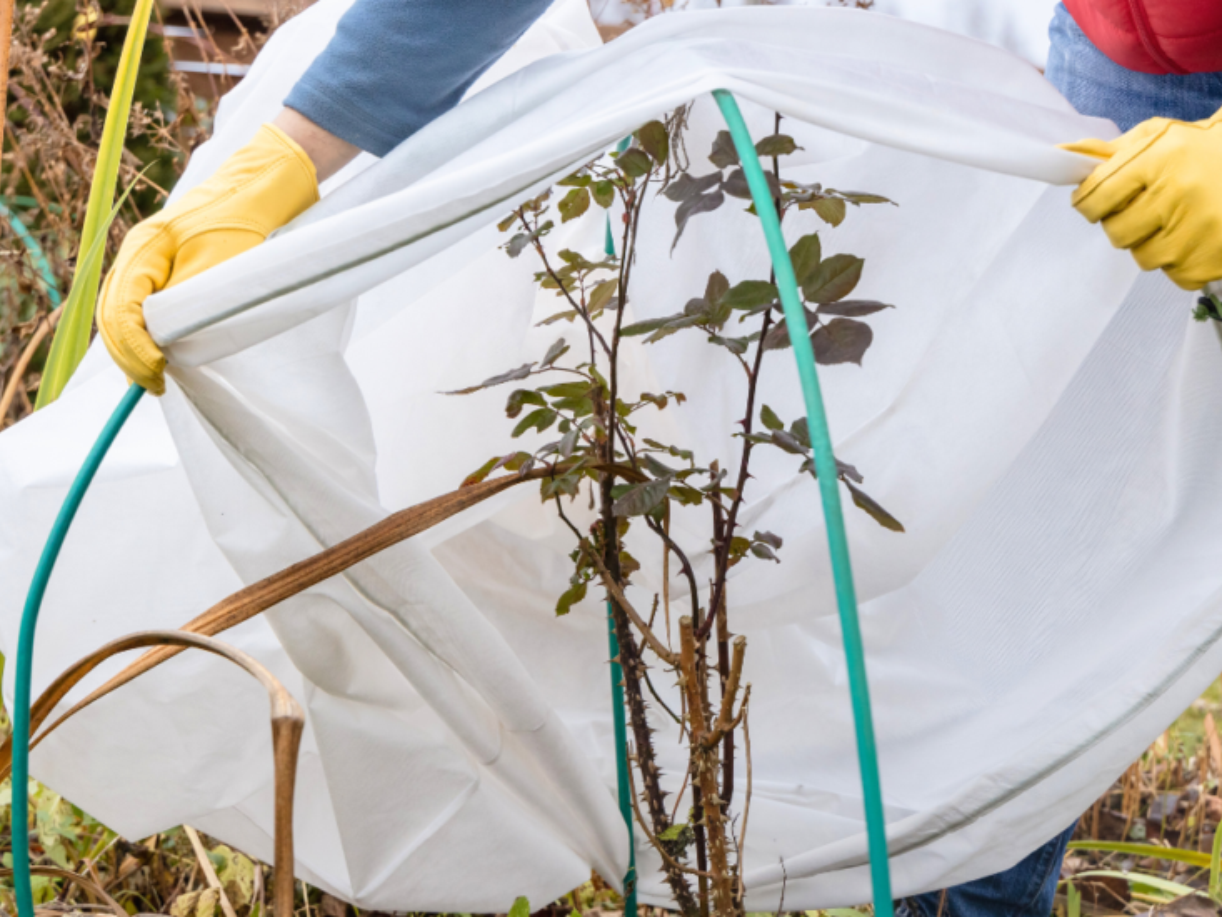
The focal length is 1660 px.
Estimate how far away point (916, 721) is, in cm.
122.9
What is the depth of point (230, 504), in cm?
96.9
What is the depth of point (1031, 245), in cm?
108.2
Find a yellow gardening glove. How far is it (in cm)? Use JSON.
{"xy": [200, 240], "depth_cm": 96.9}
